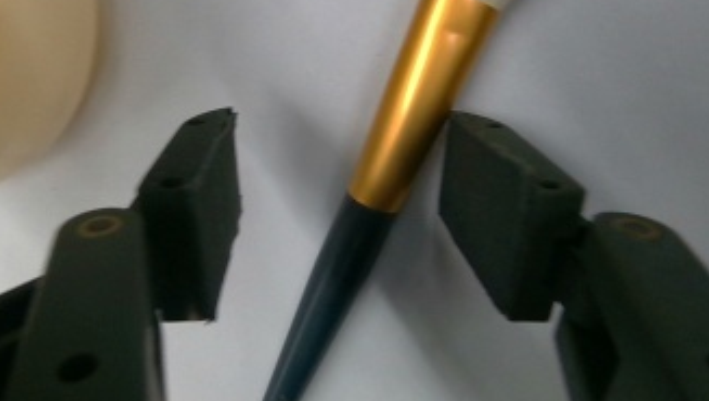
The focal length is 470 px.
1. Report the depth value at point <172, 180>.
0.074 m
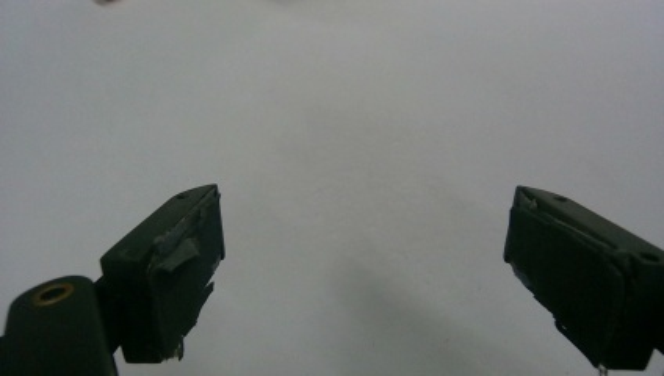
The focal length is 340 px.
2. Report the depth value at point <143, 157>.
0.179 m
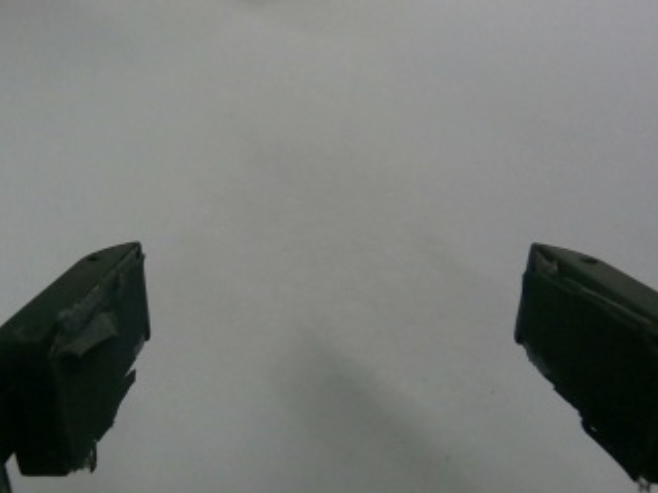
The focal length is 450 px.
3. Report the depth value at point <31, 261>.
0.153 m
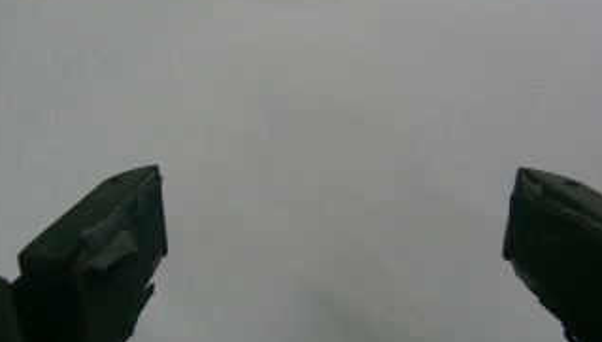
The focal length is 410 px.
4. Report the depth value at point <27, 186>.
0.181 m
